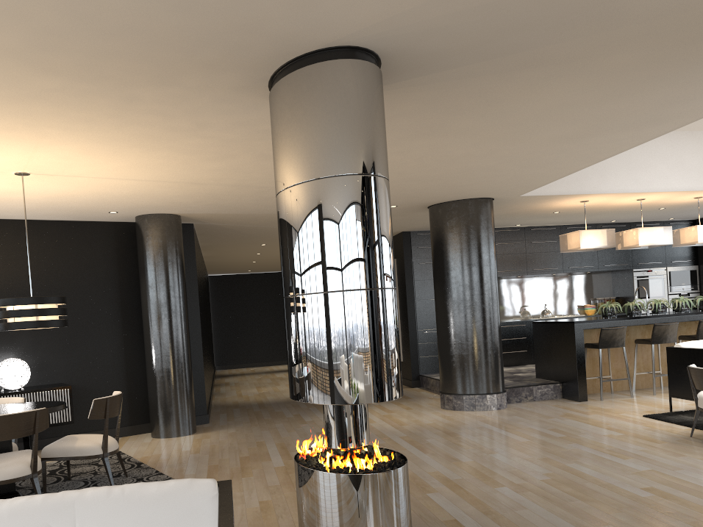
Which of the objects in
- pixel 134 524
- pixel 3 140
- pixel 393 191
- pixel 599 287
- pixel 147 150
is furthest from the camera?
pixel 599 287

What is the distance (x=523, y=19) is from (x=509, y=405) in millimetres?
6211

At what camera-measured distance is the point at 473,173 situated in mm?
6873

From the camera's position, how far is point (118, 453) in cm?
575

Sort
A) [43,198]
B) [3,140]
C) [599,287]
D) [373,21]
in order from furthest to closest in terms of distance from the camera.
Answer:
[599,287]
[43,198]
[3,140]
[373,21]

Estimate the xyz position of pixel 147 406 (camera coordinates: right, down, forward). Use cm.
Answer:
(-265, 185, 831)

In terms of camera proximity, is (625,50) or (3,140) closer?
(625,50)

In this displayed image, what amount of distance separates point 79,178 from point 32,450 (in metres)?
2.44

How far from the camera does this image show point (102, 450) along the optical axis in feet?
17.7

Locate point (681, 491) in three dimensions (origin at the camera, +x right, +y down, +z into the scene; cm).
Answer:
(226, 156, 429)

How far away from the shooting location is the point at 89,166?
554 cm

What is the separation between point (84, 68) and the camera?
3.52 meters

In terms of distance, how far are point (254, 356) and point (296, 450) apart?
601 inches

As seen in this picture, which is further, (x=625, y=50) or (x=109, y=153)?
(x=109, y=153)

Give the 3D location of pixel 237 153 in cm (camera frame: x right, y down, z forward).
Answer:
(-93, -89, 545)

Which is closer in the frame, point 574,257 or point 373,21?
point 373,21

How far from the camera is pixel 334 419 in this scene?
3594 millimetres

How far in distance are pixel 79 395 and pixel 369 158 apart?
237 inches

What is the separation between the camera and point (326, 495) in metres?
3.37

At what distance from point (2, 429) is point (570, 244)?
7.35 metres

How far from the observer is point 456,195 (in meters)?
8.09

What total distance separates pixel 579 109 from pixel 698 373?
2.72 metres

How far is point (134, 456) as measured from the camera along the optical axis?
22.4 ft
